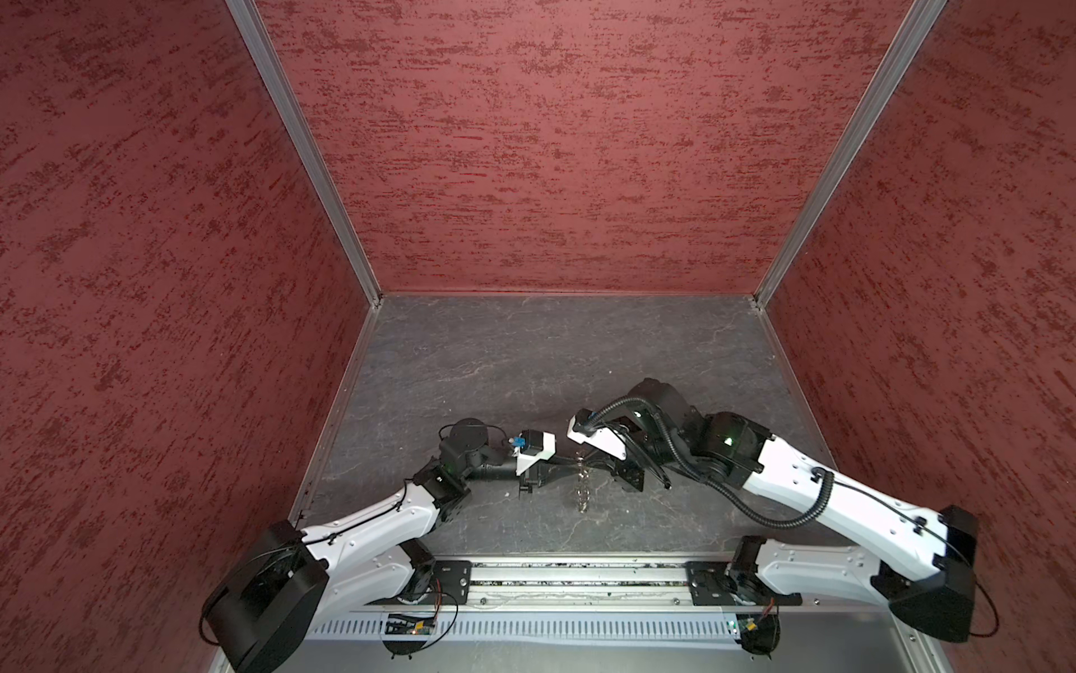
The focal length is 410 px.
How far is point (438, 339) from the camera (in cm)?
112.7
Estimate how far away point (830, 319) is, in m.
0.998
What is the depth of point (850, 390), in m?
0.914
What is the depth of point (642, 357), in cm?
110.3
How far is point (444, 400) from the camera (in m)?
1.005
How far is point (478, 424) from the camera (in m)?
0.628
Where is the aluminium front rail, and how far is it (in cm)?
(668, 580), 76.7 cm
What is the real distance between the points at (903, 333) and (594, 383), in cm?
63.7
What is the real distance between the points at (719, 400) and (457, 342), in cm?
70.4
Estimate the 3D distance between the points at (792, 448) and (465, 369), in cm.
77.6
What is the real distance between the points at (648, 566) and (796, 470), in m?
0.441
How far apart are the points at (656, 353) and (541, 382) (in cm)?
32.9
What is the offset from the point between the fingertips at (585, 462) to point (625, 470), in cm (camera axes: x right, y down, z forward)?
5.2, -1.7, -9.0
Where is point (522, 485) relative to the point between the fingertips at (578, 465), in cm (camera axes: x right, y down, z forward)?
-9.1, 1.3, -5.6
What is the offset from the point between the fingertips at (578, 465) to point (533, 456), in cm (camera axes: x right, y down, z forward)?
-7.2, -4.0, -8.1
